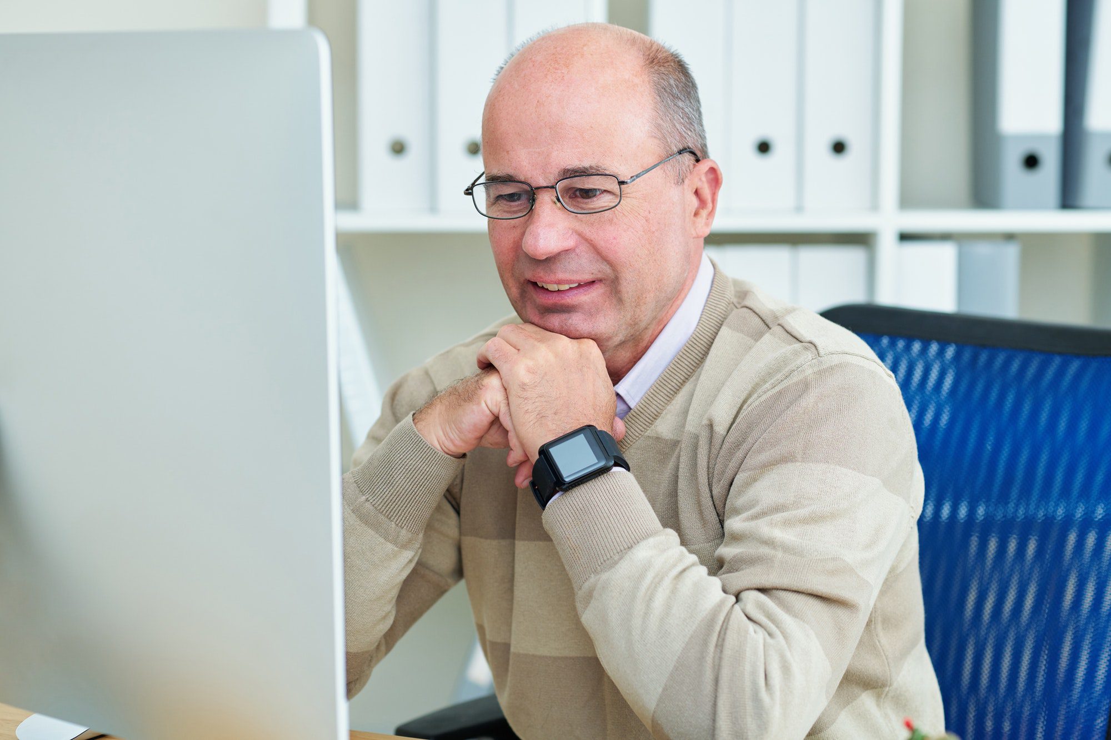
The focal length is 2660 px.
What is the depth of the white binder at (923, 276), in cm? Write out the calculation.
Edges: (928, 240), (928, 310)
Physical span ≈ 7.9 cm
Span in the image = 310 - 240 = 70 px
Distance = focal length · physical span / span in the image = 2660 · 7.9 / 70 = 300.2 cm
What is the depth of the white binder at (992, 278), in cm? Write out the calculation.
Edges: (988, 239), (988, 316)
Physical span ≈ 8.7 cm
Span in the image = 316 - 239 = 77 px
Distance = focal length · physical span / span in the image = 2660 · 8.7 / 77 = 300.5 cm
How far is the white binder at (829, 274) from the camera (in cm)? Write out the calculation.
Edges: (796, 278), (870, 278)
Physical span ≈ 8.4 cm
Span in the image = 870 - 796 = 74 px
Distance = focal length · physical span / span in the image = 2660 · 8.4 / 74 = 301.9 cm
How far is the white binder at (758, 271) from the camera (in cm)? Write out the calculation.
Edges: (706, 252), (793, 252)
Physical span ≈ 9.8 cm
Span in the image = 793 - 706 = 87 px
Distance = focal length · physical span / span in the image = 2660 · 9.8 / 87 = 299.6 cm
